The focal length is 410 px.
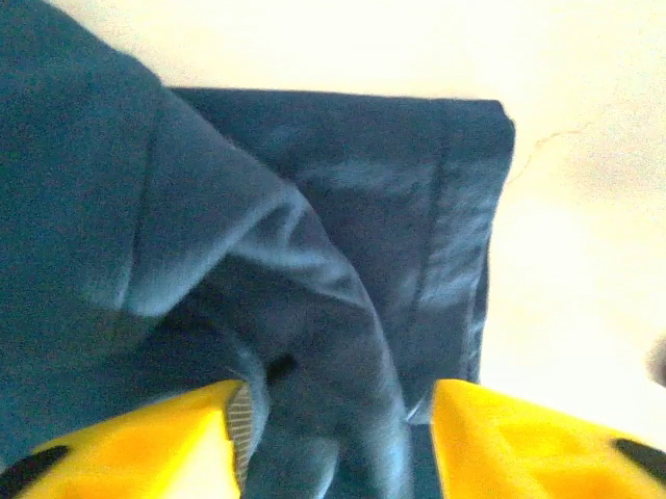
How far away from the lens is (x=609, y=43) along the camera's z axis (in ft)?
0.535

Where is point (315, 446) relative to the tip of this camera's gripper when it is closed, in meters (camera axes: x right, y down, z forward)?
(-0.007, 0.024, 0.028)

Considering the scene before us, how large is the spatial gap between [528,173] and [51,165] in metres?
0.162

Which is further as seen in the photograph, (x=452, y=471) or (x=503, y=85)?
(x=503, y=85)

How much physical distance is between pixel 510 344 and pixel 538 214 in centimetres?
6.1

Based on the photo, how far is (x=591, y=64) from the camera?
163mm

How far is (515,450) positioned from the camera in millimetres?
65

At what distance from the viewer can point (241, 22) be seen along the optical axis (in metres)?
0.120

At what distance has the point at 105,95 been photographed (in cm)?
9.1

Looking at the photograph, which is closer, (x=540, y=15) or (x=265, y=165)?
(x=265, y=165)

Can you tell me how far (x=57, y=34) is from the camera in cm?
9.6

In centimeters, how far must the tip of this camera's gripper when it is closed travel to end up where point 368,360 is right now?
3.3

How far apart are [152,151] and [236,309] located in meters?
0.046

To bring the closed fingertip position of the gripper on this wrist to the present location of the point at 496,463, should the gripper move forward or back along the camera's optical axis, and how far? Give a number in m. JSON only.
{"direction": "back", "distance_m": 0.034}

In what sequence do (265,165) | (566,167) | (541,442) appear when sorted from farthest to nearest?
(566,167) > (265,165) > (541,442)

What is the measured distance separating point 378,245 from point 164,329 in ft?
0.251

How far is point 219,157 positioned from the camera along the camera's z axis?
0.323 feet

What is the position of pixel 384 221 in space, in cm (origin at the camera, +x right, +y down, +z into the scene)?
(1.8, -1.0, 14.6)

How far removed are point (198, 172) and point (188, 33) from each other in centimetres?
5.0

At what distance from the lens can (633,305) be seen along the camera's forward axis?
0.692 feet

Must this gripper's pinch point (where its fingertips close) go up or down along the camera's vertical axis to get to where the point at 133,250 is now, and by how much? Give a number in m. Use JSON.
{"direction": "up", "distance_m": 0.035}

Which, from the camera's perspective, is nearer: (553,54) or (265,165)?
(265,165)

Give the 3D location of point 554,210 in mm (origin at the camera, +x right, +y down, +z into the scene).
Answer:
(96, -17, 177)

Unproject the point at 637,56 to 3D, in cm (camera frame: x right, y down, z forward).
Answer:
(12.7, -8.0, 16.9)

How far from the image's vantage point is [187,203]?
0.091m

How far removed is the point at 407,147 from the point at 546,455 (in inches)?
4.13

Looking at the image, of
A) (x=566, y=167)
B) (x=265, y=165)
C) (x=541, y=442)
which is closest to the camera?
(x=541, y=442)
